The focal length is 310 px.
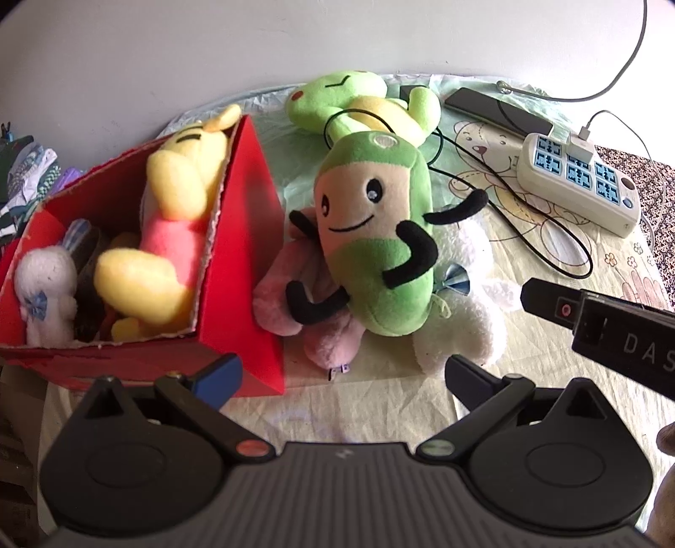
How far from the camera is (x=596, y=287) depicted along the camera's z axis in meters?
0.239

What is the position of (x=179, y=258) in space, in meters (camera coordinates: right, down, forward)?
(-0.084, -0.011, 0.141)

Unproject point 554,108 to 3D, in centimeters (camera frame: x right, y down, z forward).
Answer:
(35.2, -29.4, 38.9)

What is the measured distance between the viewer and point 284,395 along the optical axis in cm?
23.1

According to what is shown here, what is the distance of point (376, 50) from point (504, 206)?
1.192ft

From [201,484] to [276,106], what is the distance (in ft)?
1.763

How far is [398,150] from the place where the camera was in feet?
0.571

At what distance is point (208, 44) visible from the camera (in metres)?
0.401

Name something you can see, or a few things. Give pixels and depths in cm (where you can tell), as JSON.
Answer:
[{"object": "blue bow", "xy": [38, 308]}, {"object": "pink plush", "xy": [271, 303], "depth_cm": 18.6}, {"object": "pink shirt", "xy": [169, 219], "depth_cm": 15.7}]

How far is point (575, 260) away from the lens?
25.7cm

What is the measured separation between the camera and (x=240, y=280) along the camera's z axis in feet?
0.587

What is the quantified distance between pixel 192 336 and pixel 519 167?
35.7 centimetres

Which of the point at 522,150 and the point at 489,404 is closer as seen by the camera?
the point at 489,404

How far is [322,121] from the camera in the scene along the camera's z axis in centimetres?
31.7

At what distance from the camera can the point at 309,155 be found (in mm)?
374

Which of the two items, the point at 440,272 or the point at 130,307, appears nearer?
the point at 130,307

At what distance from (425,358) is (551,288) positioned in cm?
11.4

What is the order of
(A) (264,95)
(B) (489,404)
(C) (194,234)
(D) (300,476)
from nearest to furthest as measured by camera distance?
1. (D) (300,476)
2. (B) (489,404)
3. (C) (194,234)
4. (A) (264,95)
